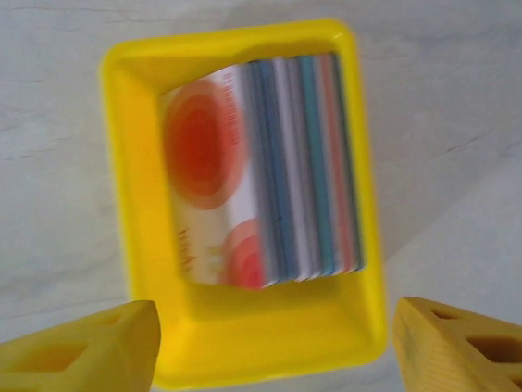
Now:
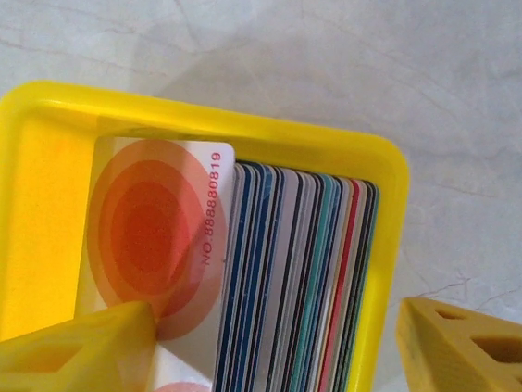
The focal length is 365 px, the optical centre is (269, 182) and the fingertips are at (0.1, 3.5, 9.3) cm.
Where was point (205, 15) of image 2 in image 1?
out of view
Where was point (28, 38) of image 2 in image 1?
[145, 15]
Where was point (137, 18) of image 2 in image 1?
out of view
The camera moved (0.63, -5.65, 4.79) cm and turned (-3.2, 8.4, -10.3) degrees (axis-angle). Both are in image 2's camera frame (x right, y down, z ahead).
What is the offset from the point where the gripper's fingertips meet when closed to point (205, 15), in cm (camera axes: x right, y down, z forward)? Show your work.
In image 1: out of view, so can't triangulate
Depth ≈ 11.7 cm
Right of the camera = (x - centre x) * depth / focal length = (205 - 269) * 11.7 / 365 = -2.1 cm
Down from the camera = (y - centre y) * depth / focal length = (15 - 182) * 11.7 / 365 = -5.4 cm
Offset = (right, down, depth) - fingertips = (-2.1, -5.4, 11.7) - (0.1, 3.5, 9.3) = (-2.2, -8.9, 2.4) cm
Between the fingers? no
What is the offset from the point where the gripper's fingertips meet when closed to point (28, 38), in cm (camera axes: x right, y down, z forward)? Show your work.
In image 1: (145, 15)
Lens distortion: small
With the camera's turn undone = (145, 15) rotated by (3.2, -8.4, 10.3) degrees = (115, -48)
Shift in x = 115 - 28 = 87 px
Pixels from centre = 115 - 269 = -154 px
Depth = (focal length * move right - pixels from centre * move ahead) / shift = (365 * 0.63 - (-154) * 4.79) / 87 = (229.95 - (-737.66)) / 87 = 967.61 / 87 = 11.1 cm
Right of the camera = (x - centre x) * depth / focal length = (28 - 269) * 11.1 / 365 = -7.3 cm
Down from the camera = (y - centre y) * depth / focal length = (38 - 182) * 11.1 / 365 = -4.4 cm
Offset = (right, down, depth) - fingertips = (-7.3, -4.4, 11.1) - (0.1, 3.5, 9.3) = (-7.4, -7.9, 1.8) cm
Between the fingers? no
